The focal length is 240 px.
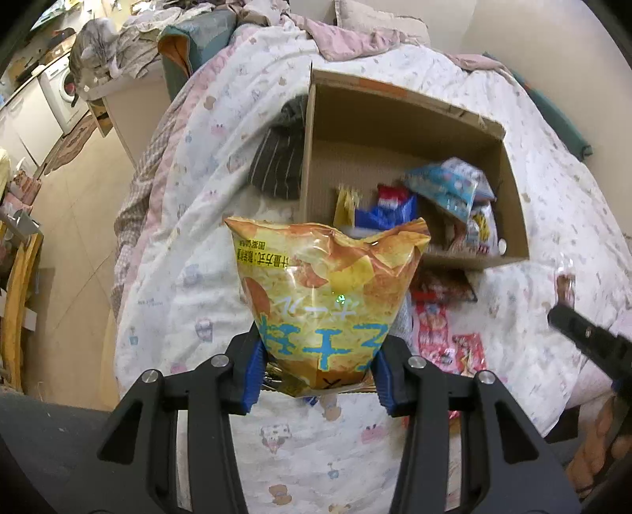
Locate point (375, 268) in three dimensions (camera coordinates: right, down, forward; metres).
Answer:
(0.021, 0.005, 0.087)

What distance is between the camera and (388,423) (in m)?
0.194

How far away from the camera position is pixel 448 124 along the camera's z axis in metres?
0.254

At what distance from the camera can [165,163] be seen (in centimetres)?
27.6

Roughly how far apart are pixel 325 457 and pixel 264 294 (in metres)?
0.200

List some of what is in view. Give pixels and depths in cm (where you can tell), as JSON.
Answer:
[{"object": "open cardboard box", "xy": [403, 115], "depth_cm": 25.6}, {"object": "dark striped cloth", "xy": [277, 162], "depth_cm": 29.2}, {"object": "tiled floor", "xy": [75, 190]}, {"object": "washing machine", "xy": [59, 99]}, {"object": "cat", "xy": [95, 51]}]

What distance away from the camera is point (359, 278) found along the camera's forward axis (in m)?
0.087

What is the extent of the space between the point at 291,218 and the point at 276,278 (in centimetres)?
21.5

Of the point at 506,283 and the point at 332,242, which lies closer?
the point at 332,242

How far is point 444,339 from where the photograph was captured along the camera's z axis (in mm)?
235

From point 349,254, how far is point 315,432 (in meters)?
0.195

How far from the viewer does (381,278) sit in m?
0.087

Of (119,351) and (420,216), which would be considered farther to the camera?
(420,216)

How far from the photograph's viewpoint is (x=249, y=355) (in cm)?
8.5

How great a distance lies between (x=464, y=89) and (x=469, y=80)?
0.230 m

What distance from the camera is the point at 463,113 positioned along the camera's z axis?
13.50 inches

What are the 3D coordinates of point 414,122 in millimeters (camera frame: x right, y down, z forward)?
(126, -170, 266)

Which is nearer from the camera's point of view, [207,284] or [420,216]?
[207,284]
